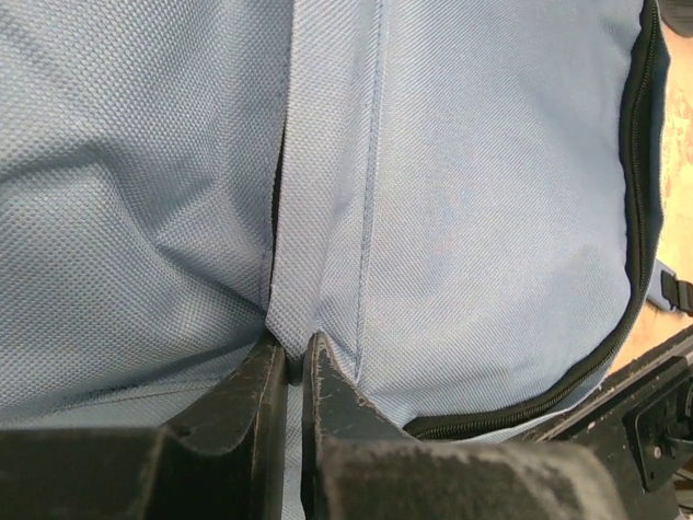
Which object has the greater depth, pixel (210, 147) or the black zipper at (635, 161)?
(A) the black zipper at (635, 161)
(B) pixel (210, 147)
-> (A) the black zipper at (635, 161)
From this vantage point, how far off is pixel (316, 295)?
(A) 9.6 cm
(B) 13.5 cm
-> (B) 13.5 cm
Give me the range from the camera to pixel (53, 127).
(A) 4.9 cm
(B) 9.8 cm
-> (B) 9.8 cm
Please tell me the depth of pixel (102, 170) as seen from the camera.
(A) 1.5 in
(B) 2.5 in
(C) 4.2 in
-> (C) 4.2 in
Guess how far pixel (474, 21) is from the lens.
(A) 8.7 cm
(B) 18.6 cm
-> (B) 18.6 cm
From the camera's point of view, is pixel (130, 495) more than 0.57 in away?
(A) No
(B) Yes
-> (B) Yes
